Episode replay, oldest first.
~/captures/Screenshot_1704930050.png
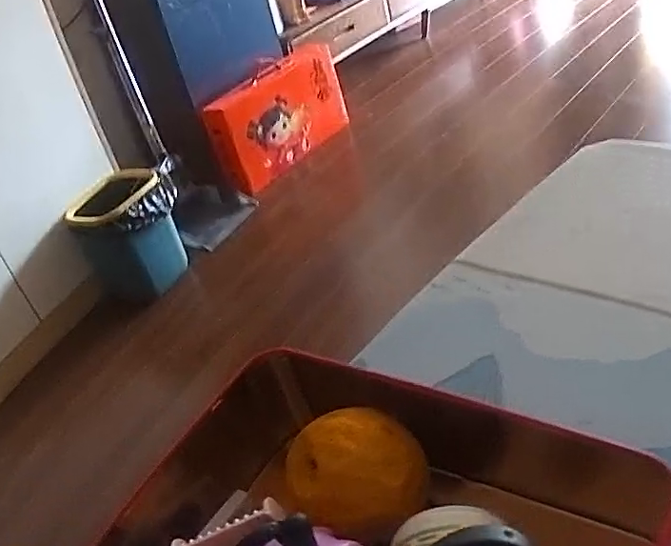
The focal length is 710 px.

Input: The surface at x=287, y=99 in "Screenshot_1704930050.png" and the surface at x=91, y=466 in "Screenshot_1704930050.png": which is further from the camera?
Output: surface at x=287, y=99 in "Screenshot_1704930050.png"
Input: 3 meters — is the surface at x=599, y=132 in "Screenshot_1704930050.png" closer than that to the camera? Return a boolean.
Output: True
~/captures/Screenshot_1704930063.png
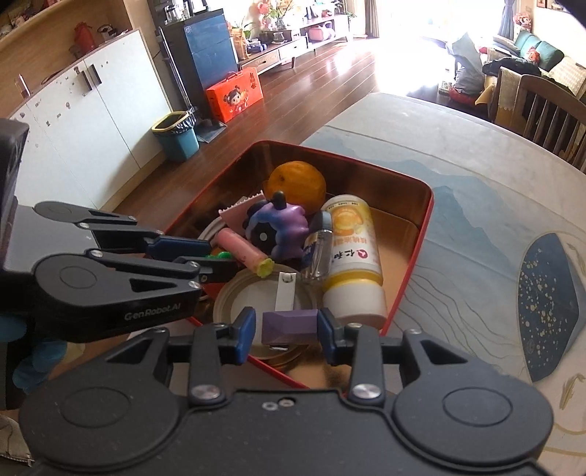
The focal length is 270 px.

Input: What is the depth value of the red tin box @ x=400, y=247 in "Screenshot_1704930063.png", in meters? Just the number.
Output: 0.24
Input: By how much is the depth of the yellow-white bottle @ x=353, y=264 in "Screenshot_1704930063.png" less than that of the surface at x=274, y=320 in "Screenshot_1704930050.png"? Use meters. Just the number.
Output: 1.50
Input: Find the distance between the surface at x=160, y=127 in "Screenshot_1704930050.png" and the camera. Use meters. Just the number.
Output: 2.15
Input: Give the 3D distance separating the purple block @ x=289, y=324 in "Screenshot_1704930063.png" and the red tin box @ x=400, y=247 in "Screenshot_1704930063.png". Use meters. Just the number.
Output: 0.13
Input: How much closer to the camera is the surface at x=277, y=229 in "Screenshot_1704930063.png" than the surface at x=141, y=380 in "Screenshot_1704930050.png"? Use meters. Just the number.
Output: 1.45
